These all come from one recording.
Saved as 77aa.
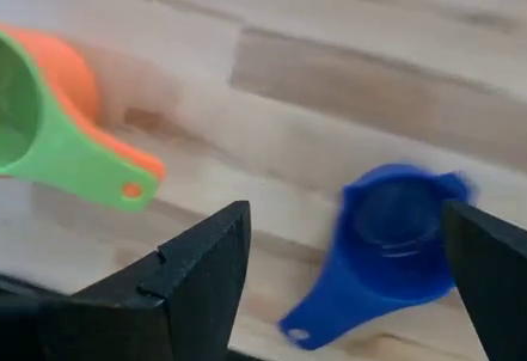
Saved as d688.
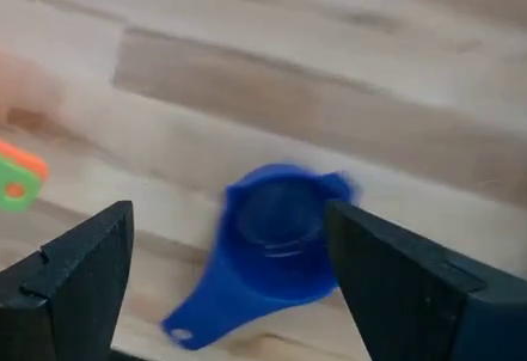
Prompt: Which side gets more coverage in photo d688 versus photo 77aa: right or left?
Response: right

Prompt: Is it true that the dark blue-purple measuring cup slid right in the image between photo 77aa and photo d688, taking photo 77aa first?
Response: no

